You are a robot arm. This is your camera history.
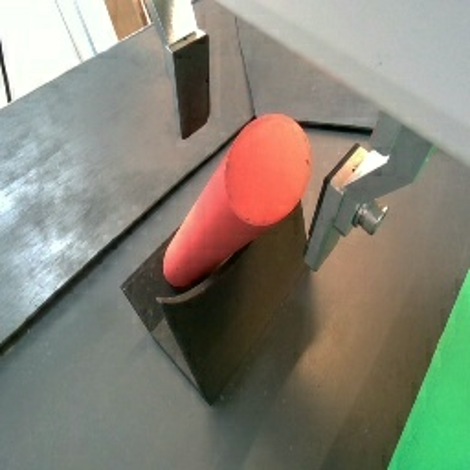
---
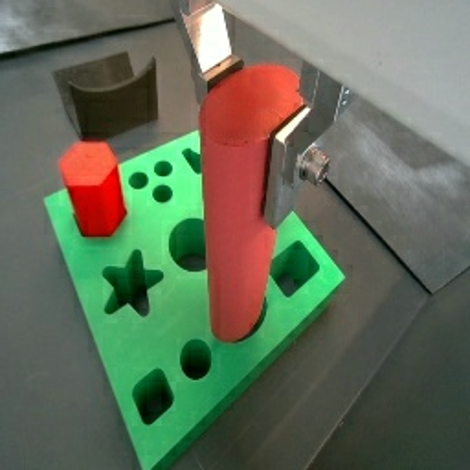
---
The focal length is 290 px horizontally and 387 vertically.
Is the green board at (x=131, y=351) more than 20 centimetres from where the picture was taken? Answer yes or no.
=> Yes.
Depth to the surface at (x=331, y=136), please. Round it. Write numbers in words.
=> Forty-five centimetres.
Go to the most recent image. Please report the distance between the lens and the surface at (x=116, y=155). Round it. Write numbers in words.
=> Forty-one centimetres.
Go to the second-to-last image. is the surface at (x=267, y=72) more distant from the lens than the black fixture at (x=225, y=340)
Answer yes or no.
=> Yes.
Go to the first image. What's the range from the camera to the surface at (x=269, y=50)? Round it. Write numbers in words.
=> Forty-six centimetres.
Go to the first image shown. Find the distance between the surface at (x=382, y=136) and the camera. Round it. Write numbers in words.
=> Nine centimetres.
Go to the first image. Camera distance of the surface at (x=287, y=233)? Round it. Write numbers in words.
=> Twenty-one centimetres.
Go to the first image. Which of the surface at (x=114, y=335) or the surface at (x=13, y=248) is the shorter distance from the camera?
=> The surface at (x=114, y=335).
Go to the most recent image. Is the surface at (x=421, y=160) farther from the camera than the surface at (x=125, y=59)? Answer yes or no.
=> No.
